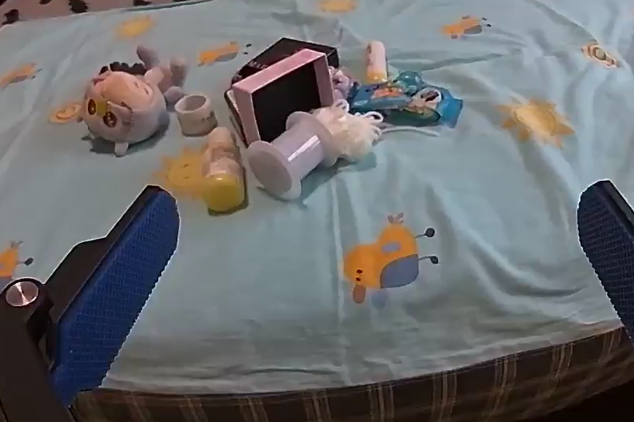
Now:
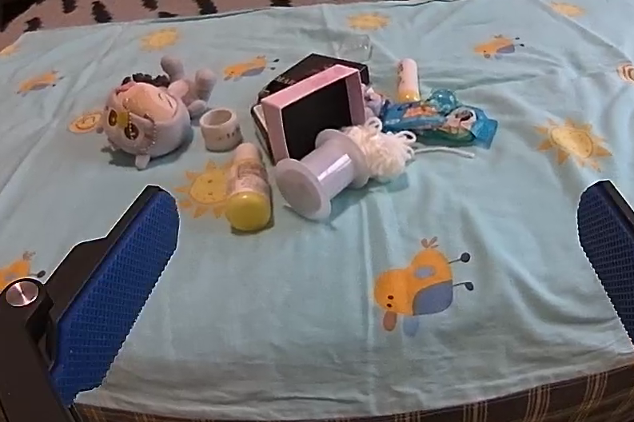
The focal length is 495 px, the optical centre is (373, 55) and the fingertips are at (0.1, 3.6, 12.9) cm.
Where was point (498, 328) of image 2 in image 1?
[462, 300]
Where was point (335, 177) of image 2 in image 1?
[305, 157]
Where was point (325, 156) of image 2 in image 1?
[295, 137]
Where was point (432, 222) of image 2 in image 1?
[399, 199]
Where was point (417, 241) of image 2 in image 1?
[384, 218]
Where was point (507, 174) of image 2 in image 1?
[471, 152]
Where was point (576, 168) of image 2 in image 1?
[538, 145]
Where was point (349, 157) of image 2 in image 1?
[318, 139]
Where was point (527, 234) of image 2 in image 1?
[490, 210]
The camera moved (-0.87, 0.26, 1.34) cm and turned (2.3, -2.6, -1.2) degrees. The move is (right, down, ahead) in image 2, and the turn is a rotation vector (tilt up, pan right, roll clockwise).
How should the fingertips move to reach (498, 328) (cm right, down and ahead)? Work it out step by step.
Match in image 1: (462, 300)
Lens distortion: too large to triangulate
Estimated depth ≈ 24.4 cm
Right of the camera ≈ 7.1 cm
Down from the camera ≈ 15.6 cm
From the fingertips = (right, down, depth) - fingertips = (7.1, 15.6, 24.4) - (0.1, 3.6, 12.9) = (7.0, 12.0, 11.5) cm
Would closing now pinch that exact spot? no
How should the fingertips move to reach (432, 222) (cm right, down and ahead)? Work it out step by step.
Match in image 1: (399, 199)
Lens distortion: too large to triangulate
Estimated depth ≈ 30.6 cm
Right of the camera ≈ 3.8 cm
Down from the camera ≈ 10.8 cm
From the fingertips = (right, down, depth) - fingertips = (3.8, 10.8, 30.6) - (0.1, 3.6, 12.9) = (3.7, 7.2, 17.7) cm
Would closing now pinch that exact spot? no
